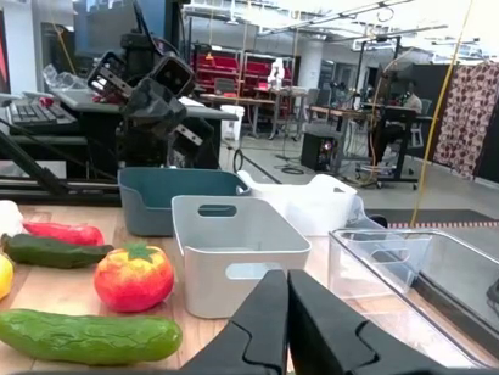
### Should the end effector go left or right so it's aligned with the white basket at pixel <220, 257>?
Left

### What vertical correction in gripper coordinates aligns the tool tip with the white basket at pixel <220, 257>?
Down 0.115 m

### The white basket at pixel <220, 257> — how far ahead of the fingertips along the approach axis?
~0.255 m

